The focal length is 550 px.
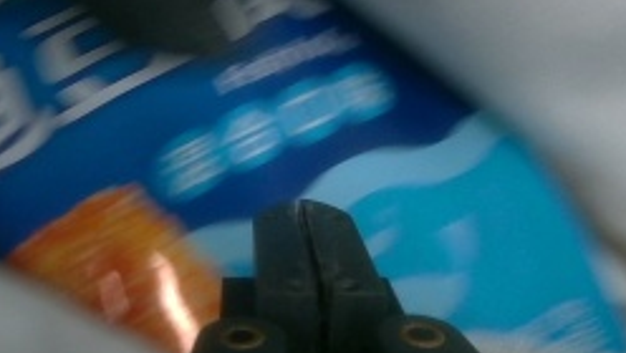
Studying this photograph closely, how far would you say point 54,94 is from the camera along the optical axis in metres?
0.133

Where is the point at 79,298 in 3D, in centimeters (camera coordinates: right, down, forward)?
(-5.3, 2.8, 11.8)

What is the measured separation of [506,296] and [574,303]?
1.6 cm

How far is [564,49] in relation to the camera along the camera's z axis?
0.134 meters

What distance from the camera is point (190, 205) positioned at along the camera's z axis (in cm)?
12.4

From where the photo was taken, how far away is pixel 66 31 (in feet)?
0.458

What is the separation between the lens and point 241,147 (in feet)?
0.428

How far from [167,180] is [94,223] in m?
0.020

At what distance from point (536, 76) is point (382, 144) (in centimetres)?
3.9

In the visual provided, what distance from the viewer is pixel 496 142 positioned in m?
0.141

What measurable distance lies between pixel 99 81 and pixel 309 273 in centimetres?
8.5

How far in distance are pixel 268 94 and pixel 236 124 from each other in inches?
0.47

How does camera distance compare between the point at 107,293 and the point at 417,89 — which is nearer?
the point at 107,293

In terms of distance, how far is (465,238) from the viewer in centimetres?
12.7

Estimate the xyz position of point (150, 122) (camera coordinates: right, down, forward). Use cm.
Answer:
(-4.0, -1.3, 13.2)

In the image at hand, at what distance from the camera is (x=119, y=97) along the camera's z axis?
134 millimetres

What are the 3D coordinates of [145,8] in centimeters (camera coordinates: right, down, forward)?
(-3.2, -3.2, 10.3)

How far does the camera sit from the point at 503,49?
136 mm

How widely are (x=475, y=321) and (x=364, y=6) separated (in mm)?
83
